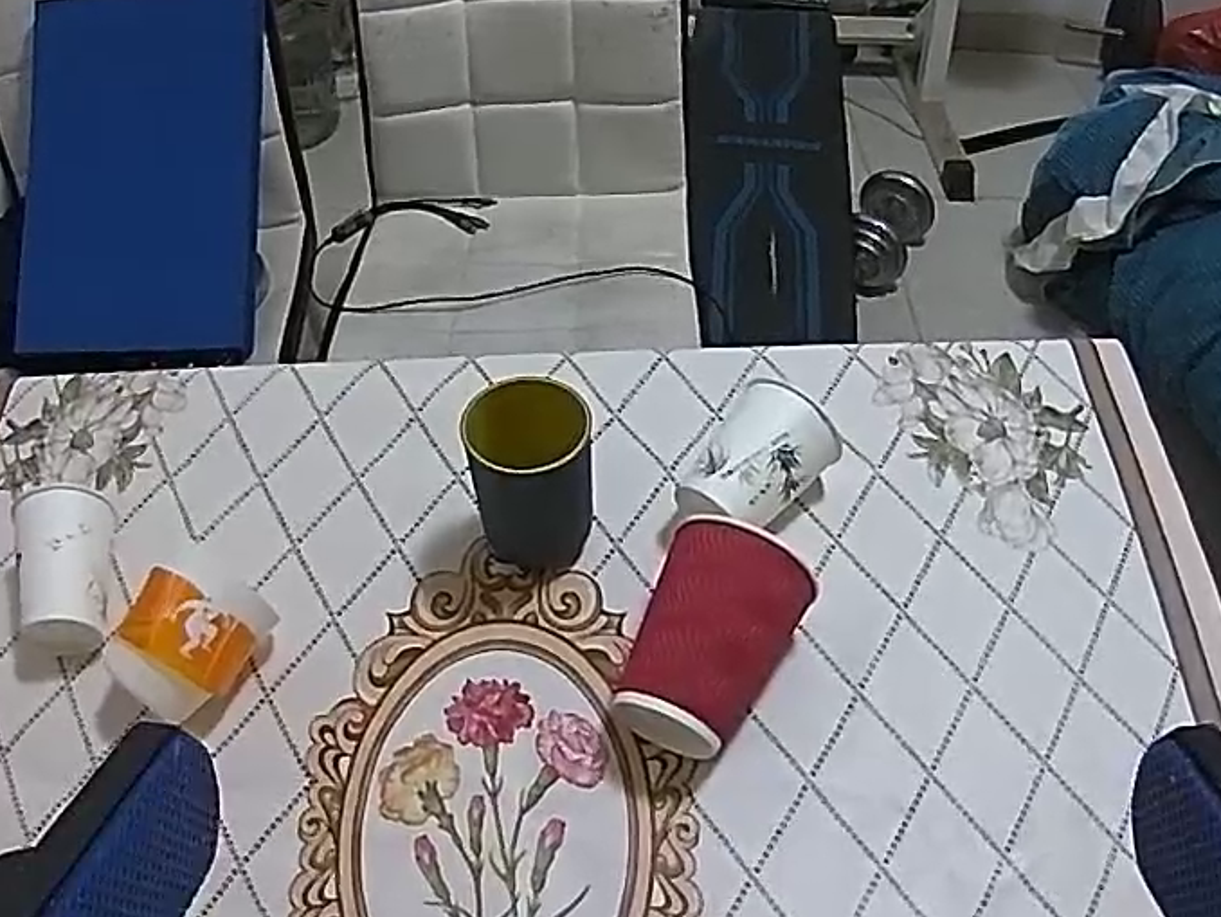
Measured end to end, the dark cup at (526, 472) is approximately 114mm.
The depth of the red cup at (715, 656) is 542mm.
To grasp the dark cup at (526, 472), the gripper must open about 63mm.
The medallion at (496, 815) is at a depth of 543mm.
